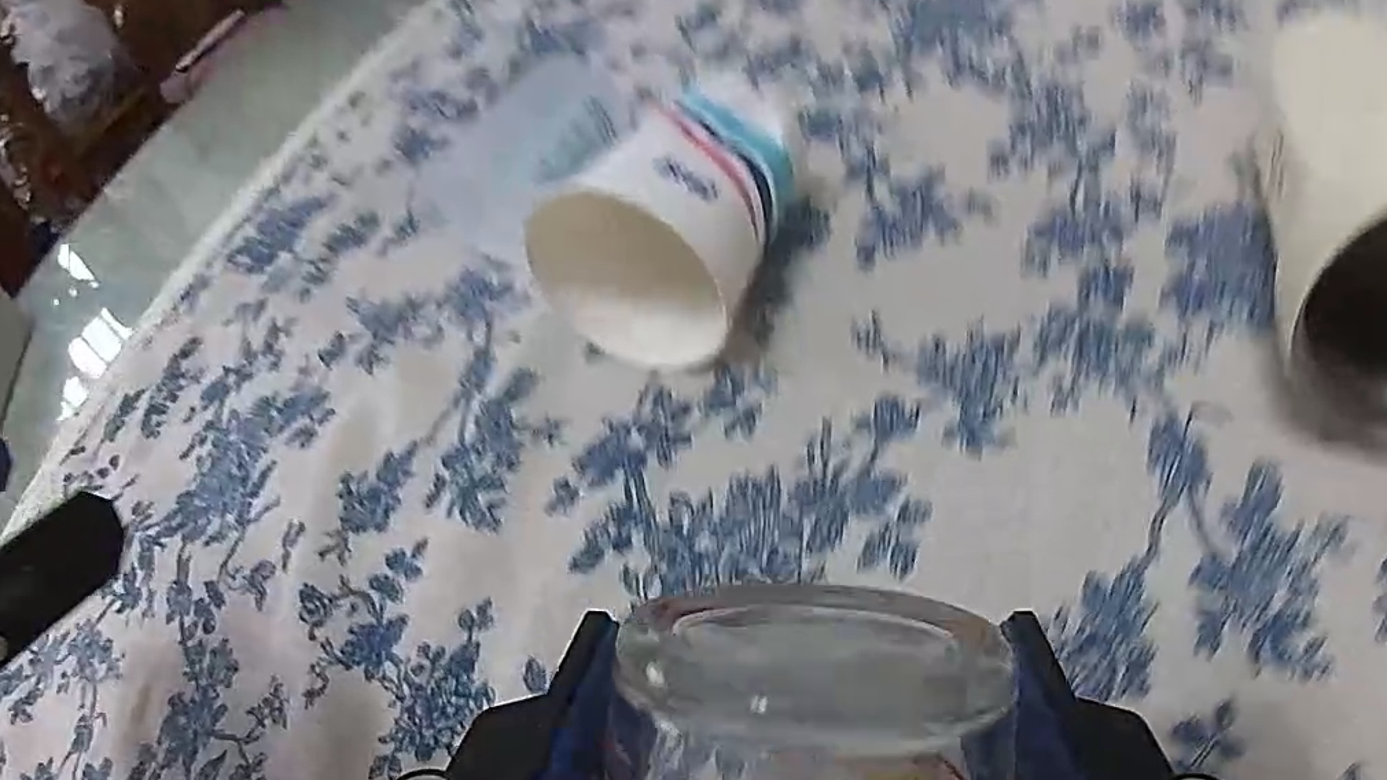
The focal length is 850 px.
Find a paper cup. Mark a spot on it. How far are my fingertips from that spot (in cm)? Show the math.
Where the fingertips would meet: at (815, 657), depth ≈ 12.9 cm
Paper cup: at (648, 250), depth ≈ 23.8 cm
Forward = object depth − fingertip depth = 23.8 − 12.9 = 10.9 cm
Right of the fingertips ≈ -4.7 cm
Down from the fingertips ≈ -8.7 cm
Straight-line distance = √(forward² + right² + down²) = √(10.9² + (-4.7)² + (-8.7)²) = 14.7 cm
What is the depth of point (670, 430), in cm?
25.2
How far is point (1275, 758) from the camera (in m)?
0.159
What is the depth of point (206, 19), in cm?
125.8
